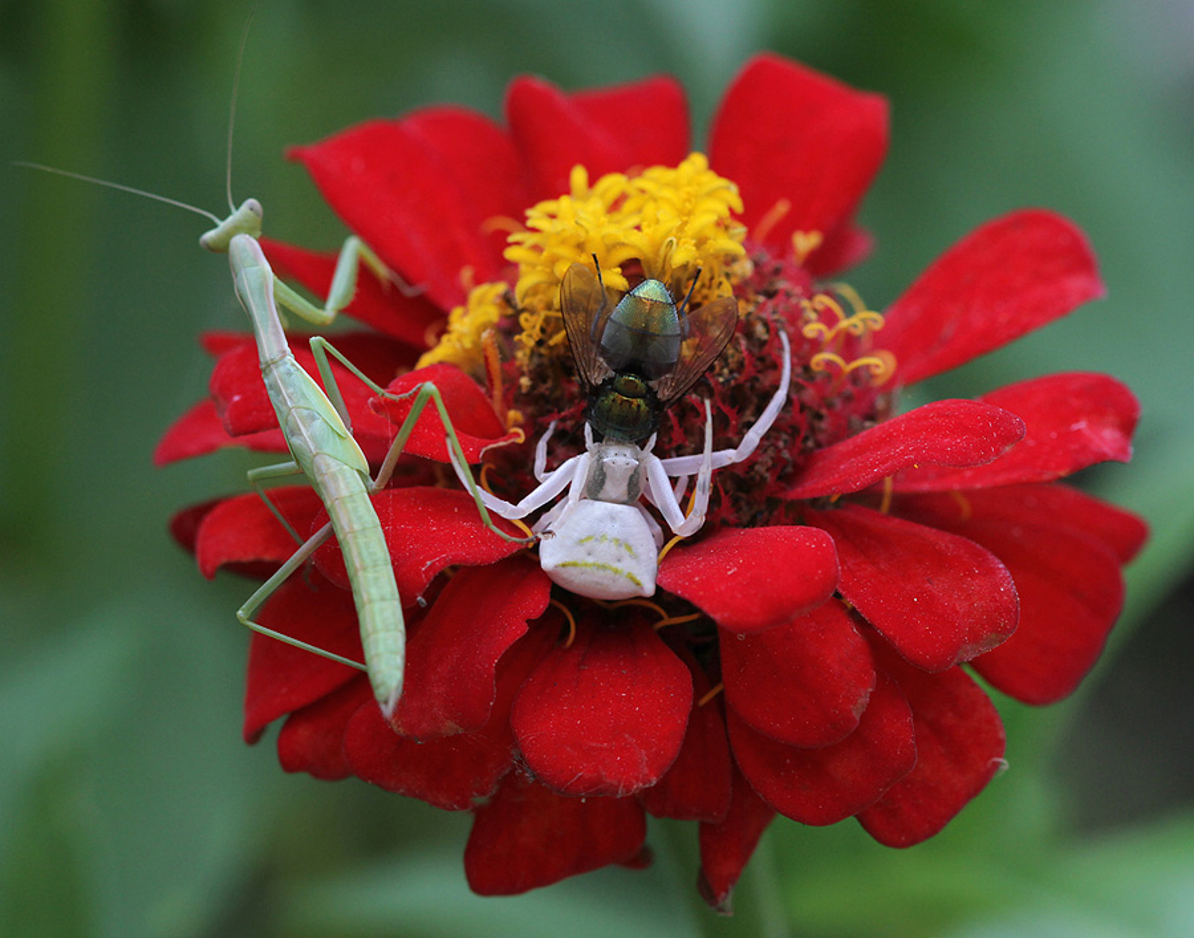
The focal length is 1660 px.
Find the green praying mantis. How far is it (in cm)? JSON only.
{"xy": [325, 442], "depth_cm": 10.6}
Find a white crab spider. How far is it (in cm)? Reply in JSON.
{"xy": [614, 504], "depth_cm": 10.2}
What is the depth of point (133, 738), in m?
0.142
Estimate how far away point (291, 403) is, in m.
0.107
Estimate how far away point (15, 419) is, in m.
0.149
